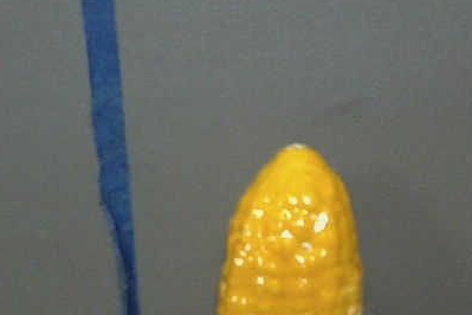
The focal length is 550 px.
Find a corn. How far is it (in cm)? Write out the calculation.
Location: (290, 303)
Opposite edges: (221, 277), (361, 277)
Span in the image = 361 - 221 = 140 px
Real span ≈ 3.4 cm
Depth = focal length · real span / span in the image = 550 · 3.4 / 140 = 13.4 cm
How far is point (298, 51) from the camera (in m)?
0.164
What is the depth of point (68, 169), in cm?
16.8
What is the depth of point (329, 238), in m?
0.129
